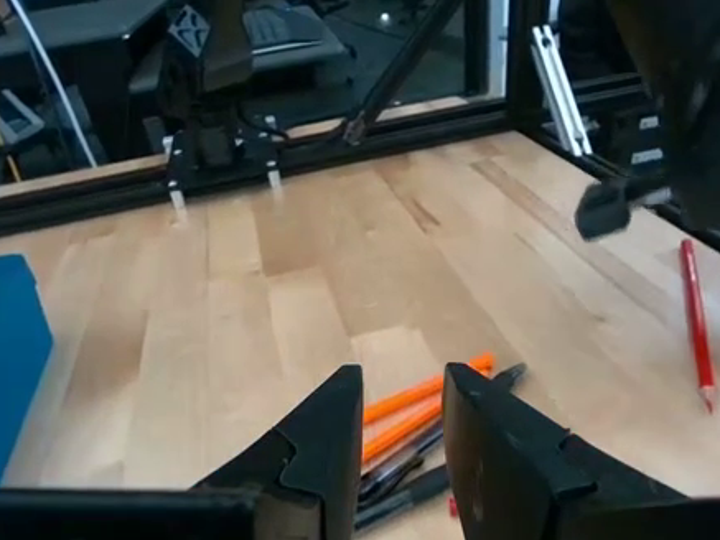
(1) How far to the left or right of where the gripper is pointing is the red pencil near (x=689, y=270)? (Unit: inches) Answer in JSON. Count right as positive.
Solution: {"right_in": 8.7}
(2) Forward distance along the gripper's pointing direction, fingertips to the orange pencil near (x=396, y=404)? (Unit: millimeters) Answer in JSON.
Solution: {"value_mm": 163}
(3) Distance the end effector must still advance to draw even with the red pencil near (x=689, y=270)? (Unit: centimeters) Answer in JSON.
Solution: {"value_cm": 25.5}
